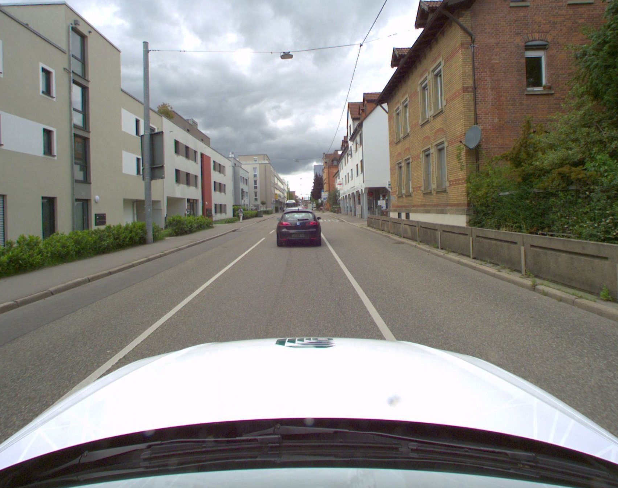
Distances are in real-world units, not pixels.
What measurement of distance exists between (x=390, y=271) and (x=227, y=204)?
49.0 m

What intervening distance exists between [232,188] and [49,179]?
42356 millimetres

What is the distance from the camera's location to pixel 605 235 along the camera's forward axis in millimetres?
6940

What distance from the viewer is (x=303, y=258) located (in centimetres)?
1032

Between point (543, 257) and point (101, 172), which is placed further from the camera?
point (101, 172)

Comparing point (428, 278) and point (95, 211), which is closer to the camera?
point (428, 278)

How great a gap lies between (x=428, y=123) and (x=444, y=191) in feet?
12.0

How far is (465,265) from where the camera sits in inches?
349

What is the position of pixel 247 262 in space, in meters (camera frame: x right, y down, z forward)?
(-1.72, 0.48, 9.84)

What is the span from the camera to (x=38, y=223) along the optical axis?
613 inches

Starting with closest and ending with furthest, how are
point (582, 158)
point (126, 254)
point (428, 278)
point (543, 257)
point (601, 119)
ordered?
point (543, 257)
point (428, 278)
point (582, 158)
point (601, 119)
point (126, 254)

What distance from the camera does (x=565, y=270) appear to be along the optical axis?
19.7 ft

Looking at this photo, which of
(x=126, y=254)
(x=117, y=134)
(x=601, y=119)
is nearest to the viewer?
(x=601, y=119)

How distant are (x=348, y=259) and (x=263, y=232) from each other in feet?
43.2

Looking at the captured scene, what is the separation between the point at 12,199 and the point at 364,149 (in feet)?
89.7

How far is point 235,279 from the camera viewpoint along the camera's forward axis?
25.4 feet

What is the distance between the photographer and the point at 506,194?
10705 mm

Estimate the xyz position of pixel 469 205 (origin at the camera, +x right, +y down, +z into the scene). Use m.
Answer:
(5.89, -1.44, 13.02)

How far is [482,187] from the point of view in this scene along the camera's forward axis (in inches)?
466

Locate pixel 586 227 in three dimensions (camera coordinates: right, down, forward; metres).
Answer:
(5.72, -0.37, 7.46)

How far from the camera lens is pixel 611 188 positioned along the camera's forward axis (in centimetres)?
690

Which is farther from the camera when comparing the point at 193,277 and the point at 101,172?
the point at 101,172

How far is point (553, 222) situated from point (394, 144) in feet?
47.9
